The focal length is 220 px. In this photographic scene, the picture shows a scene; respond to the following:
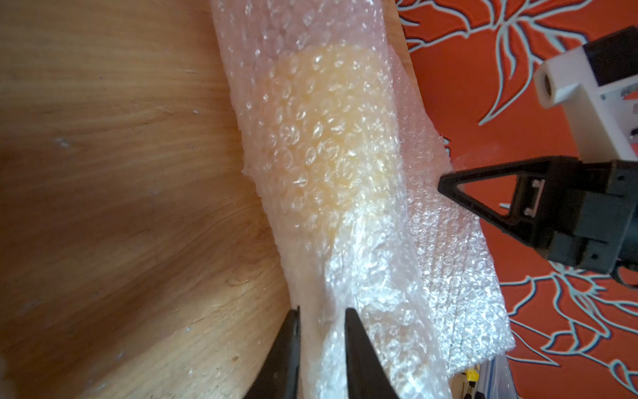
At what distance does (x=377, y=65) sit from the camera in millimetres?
120

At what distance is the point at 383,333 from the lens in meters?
0.118

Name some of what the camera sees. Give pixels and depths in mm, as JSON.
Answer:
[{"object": "white block", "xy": [569, 89], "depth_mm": 167}]

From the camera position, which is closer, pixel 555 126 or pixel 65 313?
pixel 65 313

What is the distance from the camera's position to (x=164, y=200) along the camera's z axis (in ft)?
0.371

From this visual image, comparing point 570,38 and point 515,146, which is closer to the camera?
point 570,38

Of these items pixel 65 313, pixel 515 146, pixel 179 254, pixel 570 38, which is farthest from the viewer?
pixel 515 146

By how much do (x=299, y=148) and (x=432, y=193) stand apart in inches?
6.71

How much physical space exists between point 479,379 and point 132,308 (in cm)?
51.3

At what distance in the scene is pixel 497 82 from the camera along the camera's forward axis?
42.0 cm

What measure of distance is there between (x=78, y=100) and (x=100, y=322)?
89mm

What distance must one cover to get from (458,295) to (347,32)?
0.732 ft

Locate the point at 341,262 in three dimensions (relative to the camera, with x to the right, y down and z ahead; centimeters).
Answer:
(1.0, 3.2, 11.2)

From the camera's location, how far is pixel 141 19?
119 mm

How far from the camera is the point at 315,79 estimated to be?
110 millimetres

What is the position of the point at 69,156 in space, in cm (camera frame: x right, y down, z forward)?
(-10.5, -1.5, 9.3)

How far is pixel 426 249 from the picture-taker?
8.40 inches

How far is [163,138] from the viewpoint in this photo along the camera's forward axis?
11.7cm
